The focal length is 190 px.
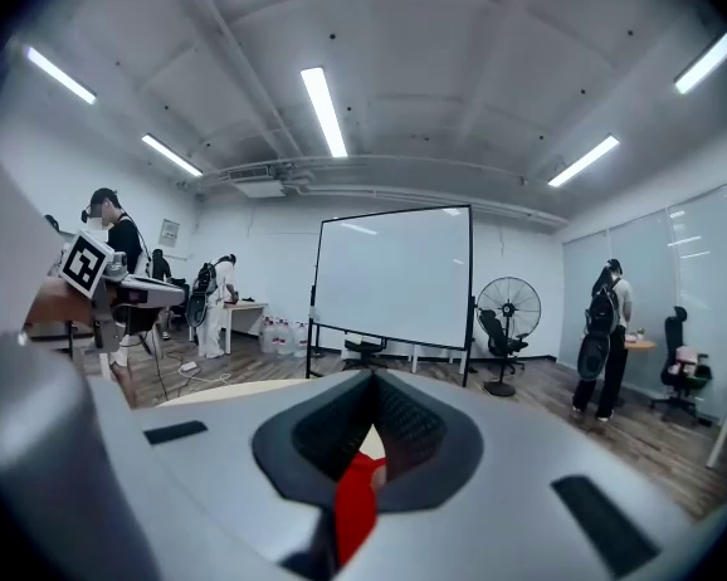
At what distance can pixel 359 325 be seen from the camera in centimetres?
136.6

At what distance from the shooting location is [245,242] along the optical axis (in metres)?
3.516

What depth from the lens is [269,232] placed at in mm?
3471

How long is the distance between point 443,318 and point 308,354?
113.8 cm

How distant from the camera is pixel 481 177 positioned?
113.03 inches

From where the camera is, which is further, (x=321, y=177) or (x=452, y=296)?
(x=321, y=177)

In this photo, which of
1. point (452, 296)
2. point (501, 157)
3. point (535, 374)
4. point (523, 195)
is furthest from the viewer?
point (523, 195)

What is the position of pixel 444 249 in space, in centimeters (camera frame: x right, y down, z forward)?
(49.8, -24.9, 108.4)

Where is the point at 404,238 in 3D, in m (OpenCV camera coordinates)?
(0.272, -0.349, 1.215)

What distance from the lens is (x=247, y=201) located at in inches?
140.61

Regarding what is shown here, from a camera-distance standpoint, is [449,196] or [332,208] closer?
[449,196]

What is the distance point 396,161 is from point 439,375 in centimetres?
361.0

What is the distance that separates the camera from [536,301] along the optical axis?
171.4cm

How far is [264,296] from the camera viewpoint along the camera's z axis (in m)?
3.411

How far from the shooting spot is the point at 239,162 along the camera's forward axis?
299.0cm

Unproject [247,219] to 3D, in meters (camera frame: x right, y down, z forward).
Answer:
(-2.494, -1.474, 3.544)

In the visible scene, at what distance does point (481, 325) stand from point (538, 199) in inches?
111.50

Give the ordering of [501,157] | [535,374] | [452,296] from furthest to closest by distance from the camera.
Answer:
[501,157]
[535,374]
[452,296]

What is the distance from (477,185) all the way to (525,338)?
306.6cm

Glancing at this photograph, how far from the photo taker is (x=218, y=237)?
359.6 cm

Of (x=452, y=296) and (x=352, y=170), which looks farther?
(x=352, y=170)

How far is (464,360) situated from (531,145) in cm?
370.4

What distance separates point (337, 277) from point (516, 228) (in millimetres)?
3678
